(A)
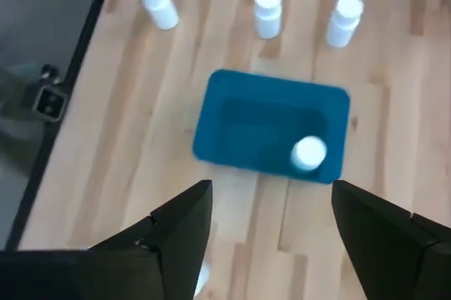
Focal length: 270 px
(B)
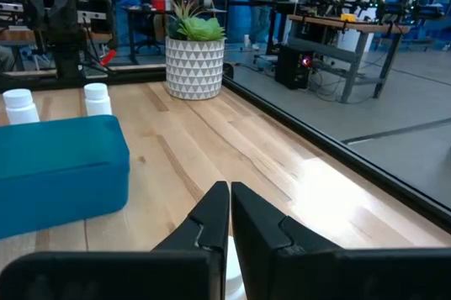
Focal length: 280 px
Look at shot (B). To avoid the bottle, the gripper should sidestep right.
